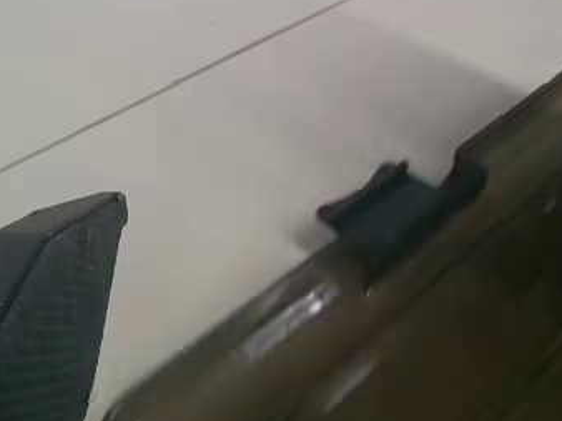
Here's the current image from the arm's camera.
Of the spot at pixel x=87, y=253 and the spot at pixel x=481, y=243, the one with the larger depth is the spot at pixel x=481, y=243.
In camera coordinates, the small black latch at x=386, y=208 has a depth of 20 centimeters.
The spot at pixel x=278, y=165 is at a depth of 23 centimeters.
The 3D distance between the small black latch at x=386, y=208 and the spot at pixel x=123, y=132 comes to 11 centimeters.
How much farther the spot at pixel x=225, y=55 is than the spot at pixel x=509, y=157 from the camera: 7 centimeters.
